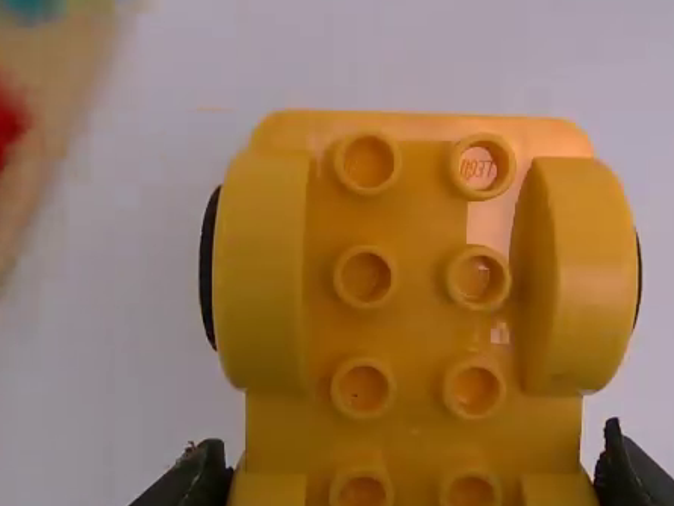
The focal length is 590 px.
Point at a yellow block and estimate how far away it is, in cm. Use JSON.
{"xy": [376, 247], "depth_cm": 7.7}
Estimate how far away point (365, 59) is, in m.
0.279
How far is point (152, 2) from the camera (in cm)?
26.7
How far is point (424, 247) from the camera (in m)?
0.080
